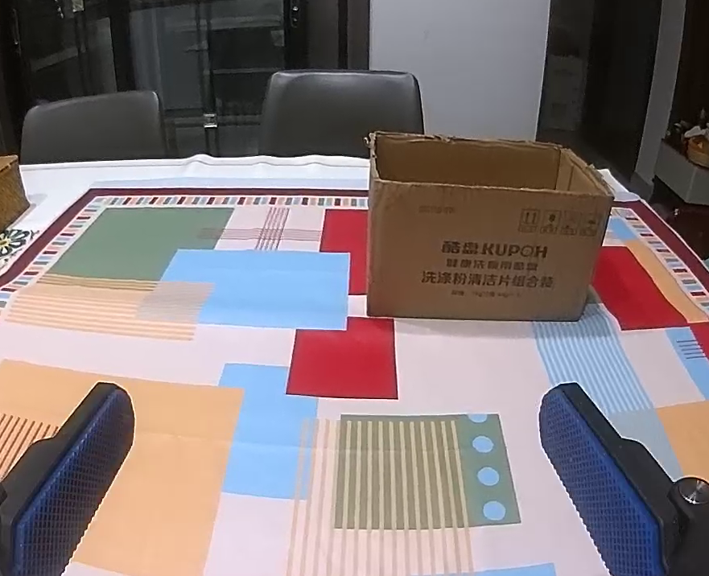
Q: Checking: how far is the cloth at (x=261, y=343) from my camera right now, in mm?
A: About 466 millimetres
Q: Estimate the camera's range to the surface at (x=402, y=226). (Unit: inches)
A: About 17.1 inches
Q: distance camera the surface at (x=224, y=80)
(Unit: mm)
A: About 1596 millimetres
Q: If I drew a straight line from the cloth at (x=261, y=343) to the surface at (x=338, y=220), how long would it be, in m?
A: About 0.259 metres
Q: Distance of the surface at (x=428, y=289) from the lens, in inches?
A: About 18.5 inches
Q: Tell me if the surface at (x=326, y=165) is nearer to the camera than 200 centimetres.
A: Yes
